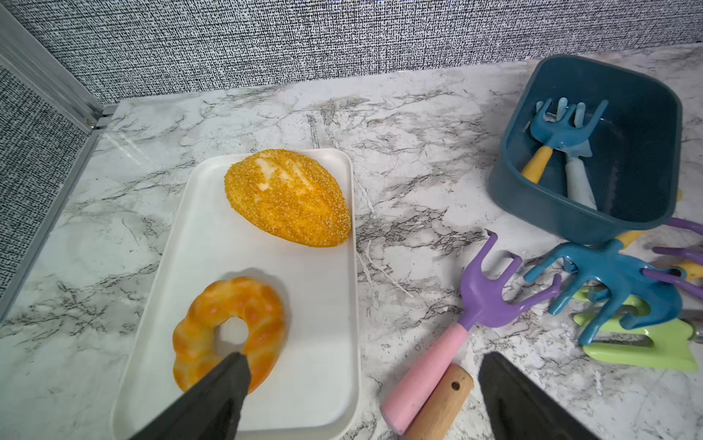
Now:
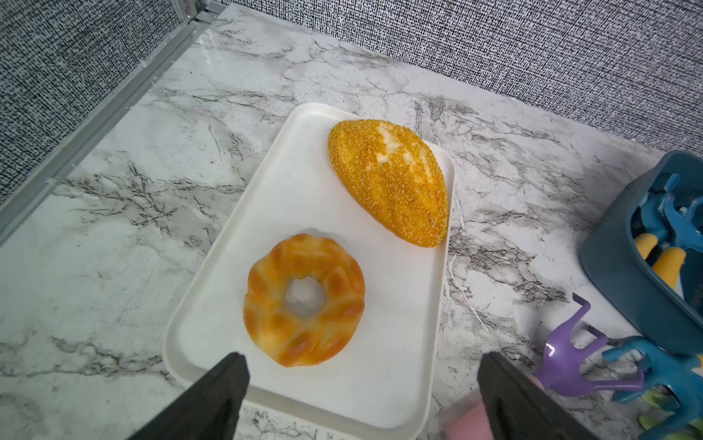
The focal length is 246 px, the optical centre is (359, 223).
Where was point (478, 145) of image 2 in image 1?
[374, 129]
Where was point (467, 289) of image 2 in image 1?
[386, 267]
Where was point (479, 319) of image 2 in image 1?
[402, 290]
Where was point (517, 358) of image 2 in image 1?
[446, 310]
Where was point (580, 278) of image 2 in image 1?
[495, 211]
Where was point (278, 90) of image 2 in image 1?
[178, 160]
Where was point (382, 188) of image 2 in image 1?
[273, 212]
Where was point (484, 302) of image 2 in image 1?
[405, 272]
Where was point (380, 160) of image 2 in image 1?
[262, 188]
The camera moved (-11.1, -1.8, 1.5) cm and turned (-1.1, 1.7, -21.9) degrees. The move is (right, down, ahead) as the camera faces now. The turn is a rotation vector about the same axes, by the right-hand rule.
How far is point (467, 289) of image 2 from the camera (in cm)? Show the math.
Match in image 1: (386, 267)
Lens distortion: small
Without the rotation = (386, 267) rotated by (1.1, -1.7, 21.9) degrees = (361, 268)
Disparity in x = 361 - 467 = -106 px
Pixels from centre = 361 - 359 = 2 px
Depth = (focal length * move right - pixels from centre * move ahead) / disparity = (246 * (-11.1) - 2 * 1.5) / (-106) = (-2730.6 - 3) / (-106) = -2733.6 / (-106) = 25.8 cm
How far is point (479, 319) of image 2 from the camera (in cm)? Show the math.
Match in image 1: (402, 290)
Lens distortion: small
Without the rotation = (402, 290) rotated by (1.1, -1.7, 21.9) degrees = (368, 295)
Disparity in x = 368 - 479 = -111 px
Pixels from centre = 368 - 359 = 9 px
Depth = (focal length * move right - pixels from centre * move ahead) / disparity = (246 * (-11.1) - 9 * 1.5) / (-111) = (-2730.6 - 13.5) / (-111) = -2744.1 / (-111) = 24.7 cm
